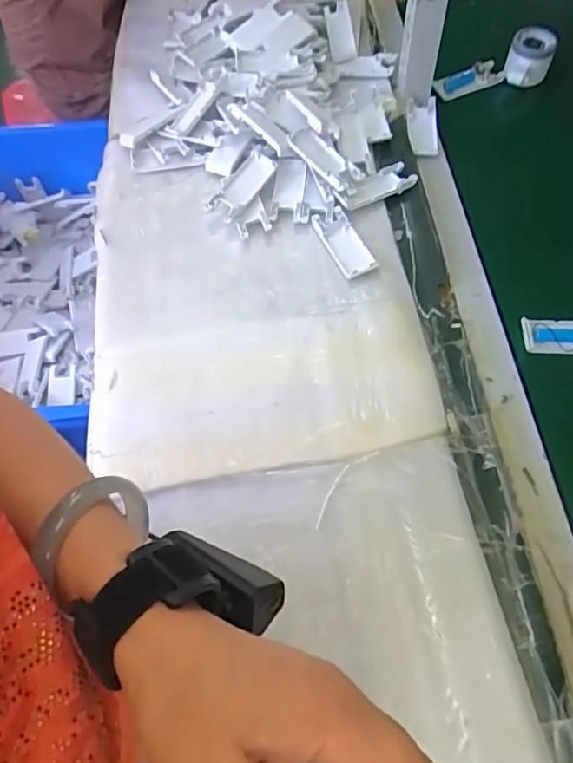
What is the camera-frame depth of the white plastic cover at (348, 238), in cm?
65.0
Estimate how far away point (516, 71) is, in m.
0.786
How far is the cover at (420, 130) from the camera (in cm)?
74.2
